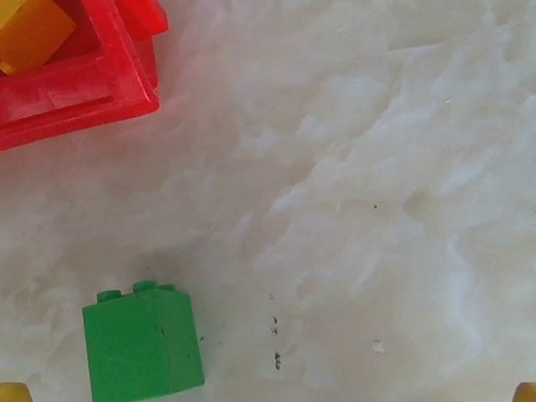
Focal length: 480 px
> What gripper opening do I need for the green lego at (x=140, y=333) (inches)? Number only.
1.6
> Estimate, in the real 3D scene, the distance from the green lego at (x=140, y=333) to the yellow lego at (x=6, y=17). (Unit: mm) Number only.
161
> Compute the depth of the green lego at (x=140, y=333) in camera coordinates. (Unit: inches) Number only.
6.9
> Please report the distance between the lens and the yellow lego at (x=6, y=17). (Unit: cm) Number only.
22.1
